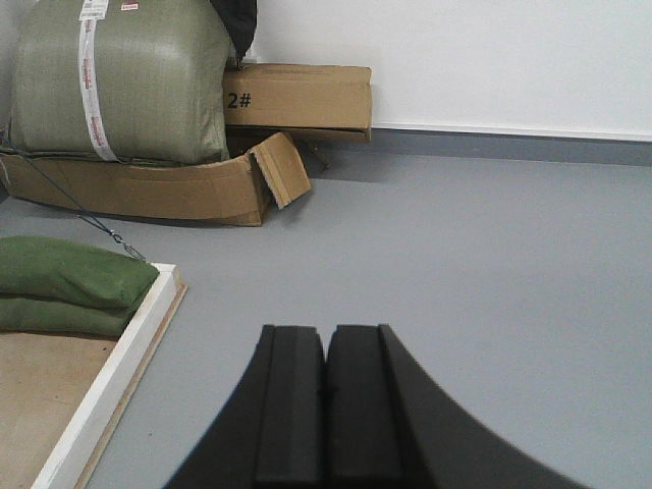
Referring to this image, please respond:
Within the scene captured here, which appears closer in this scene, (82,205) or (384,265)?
(384,265)

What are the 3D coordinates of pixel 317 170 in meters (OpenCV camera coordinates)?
(-0.033, -0.226, 1.980)

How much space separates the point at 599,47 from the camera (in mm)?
1729

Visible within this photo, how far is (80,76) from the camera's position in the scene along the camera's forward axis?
4.725ft

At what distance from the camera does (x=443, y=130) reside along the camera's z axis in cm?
199.0

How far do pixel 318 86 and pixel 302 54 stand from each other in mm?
287

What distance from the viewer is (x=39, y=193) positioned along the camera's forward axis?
1735 millimetres

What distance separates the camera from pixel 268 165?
1594 mm

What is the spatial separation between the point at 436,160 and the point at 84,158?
4.184 ft

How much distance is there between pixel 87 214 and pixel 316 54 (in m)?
1.006

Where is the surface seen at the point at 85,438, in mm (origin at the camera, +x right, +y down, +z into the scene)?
(-479, 420, 1014)

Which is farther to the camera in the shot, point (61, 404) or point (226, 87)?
point (226, 87)

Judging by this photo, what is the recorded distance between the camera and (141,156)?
1510 mm

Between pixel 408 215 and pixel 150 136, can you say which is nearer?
pixel 150 136

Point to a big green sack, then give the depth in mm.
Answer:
(122, 82), 1437 mm

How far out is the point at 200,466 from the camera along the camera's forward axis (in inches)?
3.07

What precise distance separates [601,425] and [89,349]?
47.22 inches

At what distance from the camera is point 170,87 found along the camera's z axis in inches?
56.89
